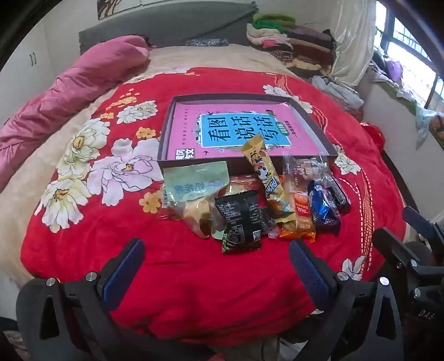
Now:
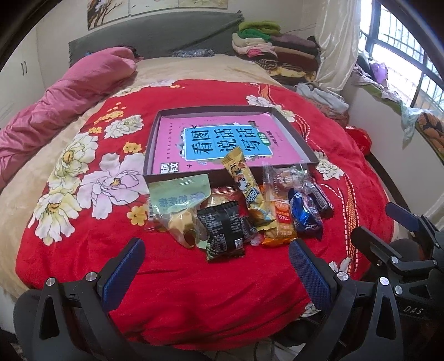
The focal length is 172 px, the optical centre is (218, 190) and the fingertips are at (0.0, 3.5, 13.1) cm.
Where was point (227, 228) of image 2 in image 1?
[245, 219]
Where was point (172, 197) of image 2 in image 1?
[188, 184]
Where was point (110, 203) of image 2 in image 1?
[121, 190]
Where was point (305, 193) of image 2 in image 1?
[325, 186]
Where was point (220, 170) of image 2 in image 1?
[239, 158]
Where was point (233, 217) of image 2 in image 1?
[252, 207]
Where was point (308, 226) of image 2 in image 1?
[327, 220]
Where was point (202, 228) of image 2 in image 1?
[219, 218]
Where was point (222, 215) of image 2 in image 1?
[241, 205]
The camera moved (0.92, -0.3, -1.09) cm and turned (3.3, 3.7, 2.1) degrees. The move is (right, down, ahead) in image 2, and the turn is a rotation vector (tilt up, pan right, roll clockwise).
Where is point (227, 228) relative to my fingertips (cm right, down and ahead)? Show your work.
In image 1: (245, 219)
Lens distortion: small
Without the rotation = (245, 219) rotated by (-3.3, -3.7, -2.1) degrees = (235, 228)
Shift in x = 235 - 227 = 8 px, too small to triangulate
Depth ~ 19.0 cm
Right of the camera = (x - centre x) * depth / focal length = (227 - 218) * 19.0 / 172 = 1.0 cm
Down from the camera = (y - centre y) * depth / focal length = (228 - 190) * 19.0 / 172 = 4.2 cm
From the fingertips = (right, down, depth) - fingertips = (1.0, 4.2, 19.0) - (0.0, 3.5, 13.1) = (1.0, 0.7, 5.9) cm
Between the fingers? no
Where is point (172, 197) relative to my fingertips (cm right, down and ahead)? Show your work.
In image 1: (188, 184)
Lens distortion: small
Without the rotation = (188, 184) rotated by (-3.3, -3.7, -2.1) degrees = (176, 195)
Shift in x = 176 - 172 = 4 px, too small to triangulate
Depth ~ 21.5 cm
Right of the camera ~ -5.9 cm
Down from the camera ~ 0.9 cm
From the fingertips = (right, down, depth) - fingertips = (-5.9, 0.9, 21.5) - (0.0, 3.5, 13.1) = (-5.9, -2.6, 8.4) cm
Between the fingers? no
